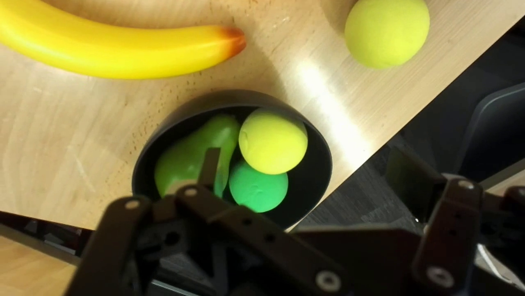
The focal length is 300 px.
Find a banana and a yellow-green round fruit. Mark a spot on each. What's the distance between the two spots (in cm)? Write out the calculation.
Banana: pixel (84, 46), depth: about 19.3 cm
Yellow-green round fruit: pixel (387, 26), depth: about 20.8 cm
Offset in the image plane: about 20.1 cm
Depth offset = 20.8 - 19.3 = 1.5 cm
Distance = sqrt(offset in the image plane^2 + depth offset^2) = sqrt(20.1^2 + 1.5^2) = 20.2 cm
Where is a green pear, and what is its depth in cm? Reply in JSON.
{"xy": [181, 160], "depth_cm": 25.3}
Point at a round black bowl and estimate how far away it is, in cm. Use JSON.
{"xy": [236, 103], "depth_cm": 21.0}
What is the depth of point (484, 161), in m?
1.15
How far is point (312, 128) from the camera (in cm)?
23.3
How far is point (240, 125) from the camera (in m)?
0.27
